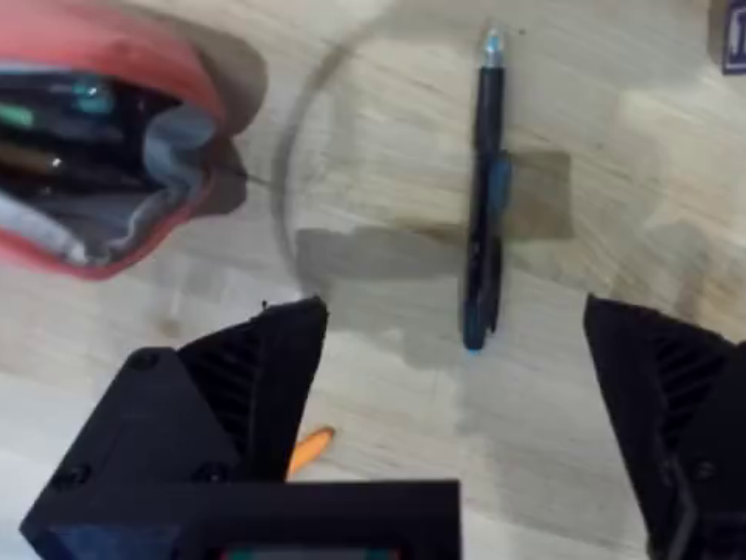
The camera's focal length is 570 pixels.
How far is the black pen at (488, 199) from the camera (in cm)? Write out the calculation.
True span ≈ 14.2 cm
Endpoints: (480, 349), (499, 29)
Span in the image = √((499 - 480)² + (349 - 29)²) = 321 px
Depth = focal length · true span / span in the image = 570 · 14.2 / 321 = 25.2 cm
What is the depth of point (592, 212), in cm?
25.9
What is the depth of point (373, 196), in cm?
25.7
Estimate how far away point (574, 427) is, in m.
0.295
